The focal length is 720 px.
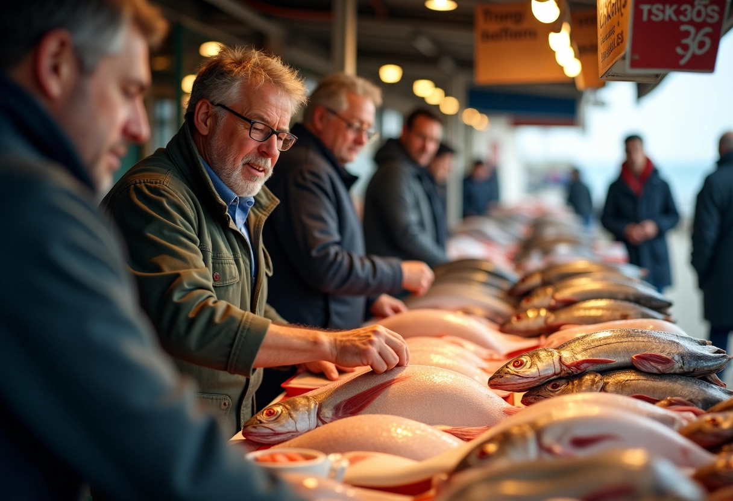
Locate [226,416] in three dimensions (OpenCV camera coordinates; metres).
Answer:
(-0.49, 0.58, 2.52)

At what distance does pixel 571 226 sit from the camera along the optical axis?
9.70 meters

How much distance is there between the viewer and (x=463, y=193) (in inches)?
642

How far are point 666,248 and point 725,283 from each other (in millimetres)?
1689

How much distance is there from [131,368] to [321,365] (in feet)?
5.43

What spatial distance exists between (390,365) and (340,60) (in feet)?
16.8

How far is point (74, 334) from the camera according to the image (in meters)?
1.16

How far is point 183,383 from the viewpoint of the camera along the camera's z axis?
1312 mm

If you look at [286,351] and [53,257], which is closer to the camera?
[53,257]

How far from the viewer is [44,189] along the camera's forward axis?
1.17m

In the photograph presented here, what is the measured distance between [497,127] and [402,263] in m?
25.9

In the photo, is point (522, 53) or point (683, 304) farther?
point (683, 304)

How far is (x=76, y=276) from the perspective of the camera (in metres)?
1.16

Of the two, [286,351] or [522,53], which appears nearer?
[286,351]

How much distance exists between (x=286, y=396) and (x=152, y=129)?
5.18 metres

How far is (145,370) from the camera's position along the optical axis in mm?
1210

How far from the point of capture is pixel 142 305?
6.73 ft

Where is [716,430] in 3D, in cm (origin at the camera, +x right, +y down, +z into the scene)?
(81, 42, 168)

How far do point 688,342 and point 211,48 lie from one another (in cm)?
669

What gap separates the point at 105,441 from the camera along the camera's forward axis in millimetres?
1191

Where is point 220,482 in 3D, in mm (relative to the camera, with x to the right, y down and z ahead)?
(-247, 395, 1229)

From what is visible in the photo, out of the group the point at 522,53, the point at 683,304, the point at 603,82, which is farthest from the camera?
the point at 683,304

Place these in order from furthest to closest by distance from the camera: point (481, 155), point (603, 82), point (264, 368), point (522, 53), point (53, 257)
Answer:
point (481, 155) > point (522, 53) > point (603, 82) > point (264, 368) > point (53, 257)
